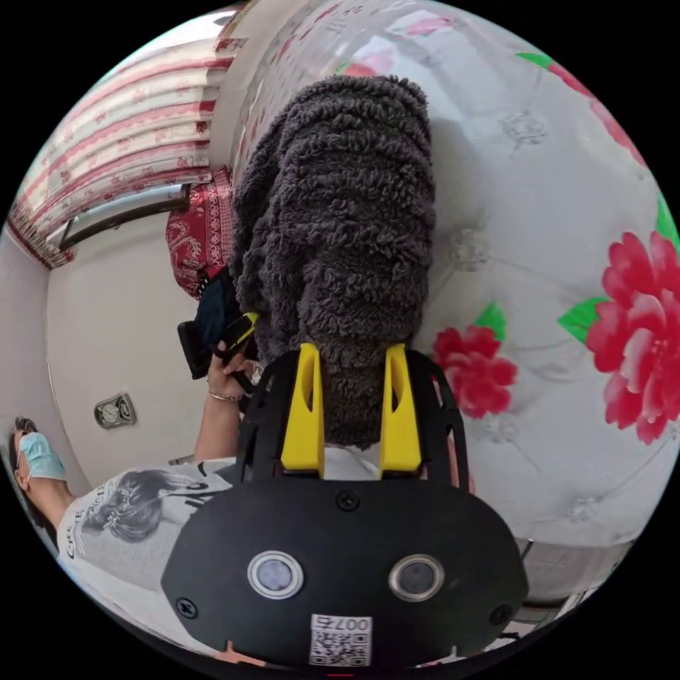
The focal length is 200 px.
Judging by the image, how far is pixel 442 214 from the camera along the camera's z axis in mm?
134

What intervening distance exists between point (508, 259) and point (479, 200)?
51 mm

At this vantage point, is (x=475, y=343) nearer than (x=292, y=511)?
No

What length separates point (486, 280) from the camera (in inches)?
4.71

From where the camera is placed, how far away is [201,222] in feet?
4.225

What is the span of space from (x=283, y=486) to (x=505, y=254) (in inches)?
6.99

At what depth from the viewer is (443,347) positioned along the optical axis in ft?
0.533

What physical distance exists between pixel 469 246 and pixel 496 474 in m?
0.201

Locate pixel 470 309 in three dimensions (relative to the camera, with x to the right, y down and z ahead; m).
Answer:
(0.103, -0.029, 0.136)

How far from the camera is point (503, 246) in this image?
0.333 feet

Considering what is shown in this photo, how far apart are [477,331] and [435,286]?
0.054 metres

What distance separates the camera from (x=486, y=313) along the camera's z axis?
0.126 meters

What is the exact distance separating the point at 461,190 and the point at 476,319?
0.106 metres

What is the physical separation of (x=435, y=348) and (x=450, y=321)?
0.029 metres

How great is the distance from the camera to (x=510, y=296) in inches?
4.21

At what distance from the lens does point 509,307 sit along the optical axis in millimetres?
109

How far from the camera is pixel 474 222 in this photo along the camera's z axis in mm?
113

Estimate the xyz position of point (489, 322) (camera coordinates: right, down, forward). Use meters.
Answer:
(0.112, -0.018, 0.125)

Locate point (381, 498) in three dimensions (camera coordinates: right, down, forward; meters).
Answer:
(0.011, 0.041, 0.044)
